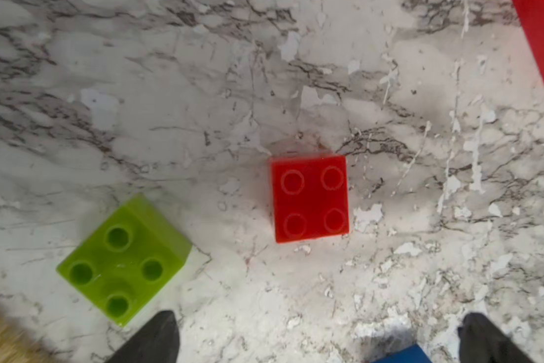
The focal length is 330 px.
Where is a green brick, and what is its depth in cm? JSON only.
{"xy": [119, 268], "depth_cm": 12.2}
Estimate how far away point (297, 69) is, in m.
0.155
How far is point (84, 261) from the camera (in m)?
0.118
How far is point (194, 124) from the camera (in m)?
0.146
